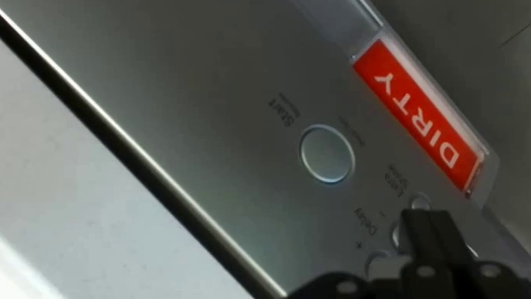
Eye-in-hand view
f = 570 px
Query: More than 50 millimetres wide: is that true of the Start button? (Y/N)
Result: N
Query: How far does the camera sit from the Start button? No need to be exact.
Result: ~201 millimetres
